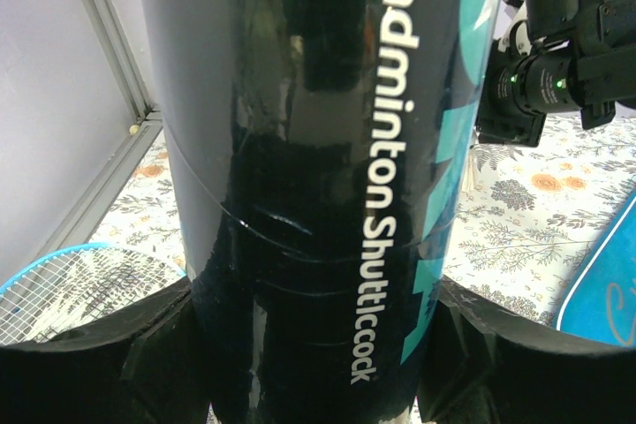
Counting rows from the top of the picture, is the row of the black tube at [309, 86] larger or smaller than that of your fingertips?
smaller

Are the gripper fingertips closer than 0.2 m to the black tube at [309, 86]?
yes

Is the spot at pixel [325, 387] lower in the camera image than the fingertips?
yes

